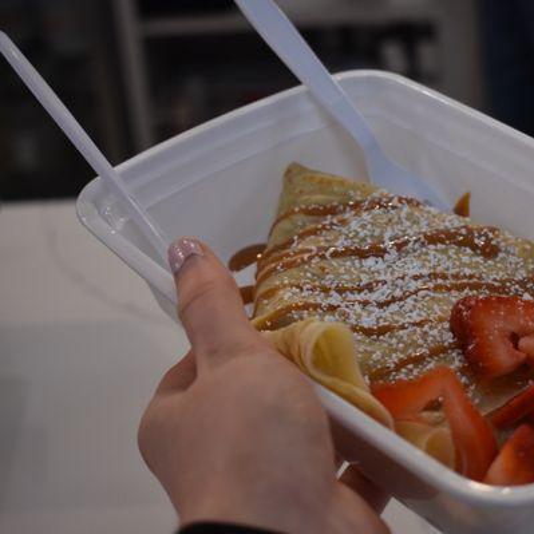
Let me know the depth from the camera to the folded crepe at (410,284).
48.0 cm
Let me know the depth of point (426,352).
45.9 cm
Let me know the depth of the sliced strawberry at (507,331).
45.4 cm
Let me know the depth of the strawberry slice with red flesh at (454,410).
42.1 cm
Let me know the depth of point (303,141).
54.5 cm
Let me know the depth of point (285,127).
54.1 cm
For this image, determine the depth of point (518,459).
40.7 cm
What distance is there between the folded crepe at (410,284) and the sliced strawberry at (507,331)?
4.3 cm
